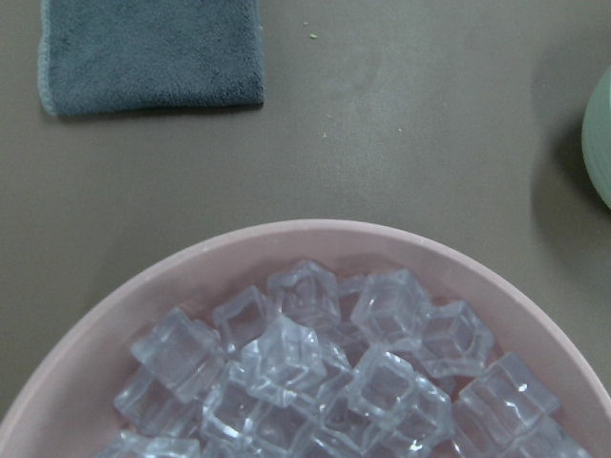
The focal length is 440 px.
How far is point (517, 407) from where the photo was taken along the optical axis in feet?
0.530

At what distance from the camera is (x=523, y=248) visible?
25.8 cm

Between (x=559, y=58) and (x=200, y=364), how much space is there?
0.295m

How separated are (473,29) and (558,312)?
0.617 ft

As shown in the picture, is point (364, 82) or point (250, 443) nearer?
point (250, 443)

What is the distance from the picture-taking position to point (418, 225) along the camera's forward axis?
25.5cm

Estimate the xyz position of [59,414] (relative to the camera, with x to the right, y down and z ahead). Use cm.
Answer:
(-8.4, 6.4, 15.0)

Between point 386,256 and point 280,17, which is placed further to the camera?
point 280,17

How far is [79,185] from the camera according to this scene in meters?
0.243

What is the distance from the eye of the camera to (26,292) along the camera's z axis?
22.7 centimetres

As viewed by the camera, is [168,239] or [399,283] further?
[168,239]

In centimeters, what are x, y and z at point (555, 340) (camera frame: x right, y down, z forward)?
(10.0, 4.5, 17.7)

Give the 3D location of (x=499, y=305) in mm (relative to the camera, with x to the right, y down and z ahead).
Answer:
(74, 30, 170)

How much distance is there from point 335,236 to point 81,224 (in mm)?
158

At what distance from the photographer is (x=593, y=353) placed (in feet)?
0.808

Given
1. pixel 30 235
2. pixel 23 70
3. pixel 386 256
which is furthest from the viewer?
pixel 23 70

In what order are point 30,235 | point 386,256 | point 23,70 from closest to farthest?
point 386,256 → point 30,235 → point 23,70

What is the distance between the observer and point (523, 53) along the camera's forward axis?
29.2 centimetres

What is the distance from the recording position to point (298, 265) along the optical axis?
164 millimetres

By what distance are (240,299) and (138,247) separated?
3.76 inches

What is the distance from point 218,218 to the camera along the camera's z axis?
24.6cm

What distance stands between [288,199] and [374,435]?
0.436 ft

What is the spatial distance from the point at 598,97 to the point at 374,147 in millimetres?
121
